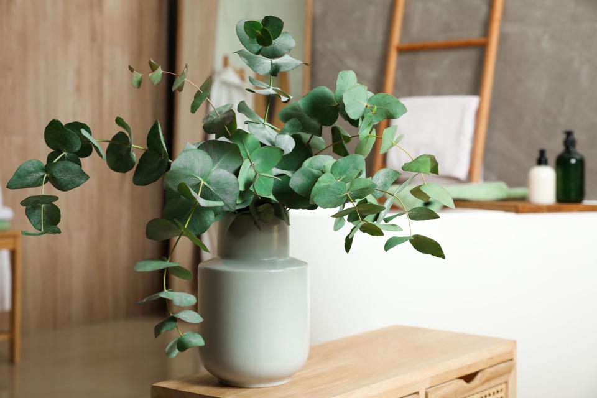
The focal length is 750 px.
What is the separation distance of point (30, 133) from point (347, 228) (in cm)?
217

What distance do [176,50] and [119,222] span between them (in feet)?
3.23

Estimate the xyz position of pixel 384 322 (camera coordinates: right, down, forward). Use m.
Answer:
(0.22, 0.32, 1.95)

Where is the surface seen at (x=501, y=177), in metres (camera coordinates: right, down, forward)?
(0.85, -0.09, 3.12)

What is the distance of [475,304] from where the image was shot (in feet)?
6.46

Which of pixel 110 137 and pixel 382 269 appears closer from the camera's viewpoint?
pixel 382 269

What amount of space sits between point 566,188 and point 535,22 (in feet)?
3.50

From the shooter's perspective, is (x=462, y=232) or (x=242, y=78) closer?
(x=462, y=232)

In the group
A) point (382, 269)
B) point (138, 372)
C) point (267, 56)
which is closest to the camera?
point (267, 56)

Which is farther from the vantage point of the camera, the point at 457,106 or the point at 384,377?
the point at 457,106

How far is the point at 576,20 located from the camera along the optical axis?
296 centimetres

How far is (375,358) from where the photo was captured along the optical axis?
1.26 metres

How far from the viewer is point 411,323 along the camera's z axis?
1959 mm

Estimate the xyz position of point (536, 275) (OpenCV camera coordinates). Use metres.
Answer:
(0.63, 0.20, 1.97)

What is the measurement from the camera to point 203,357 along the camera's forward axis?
1.05 meters

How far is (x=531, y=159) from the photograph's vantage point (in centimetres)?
305

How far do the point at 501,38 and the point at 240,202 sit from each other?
2.44m

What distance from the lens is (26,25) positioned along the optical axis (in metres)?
3.54

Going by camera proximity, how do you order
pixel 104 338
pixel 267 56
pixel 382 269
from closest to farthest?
1. pixel 267 56
2. pixel 382 269
3. pixel 104 338

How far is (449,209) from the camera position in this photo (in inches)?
88.6

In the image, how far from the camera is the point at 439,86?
10.9 ft

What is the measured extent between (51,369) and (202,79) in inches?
66.9

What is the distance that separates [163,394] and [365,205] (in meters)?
0.41
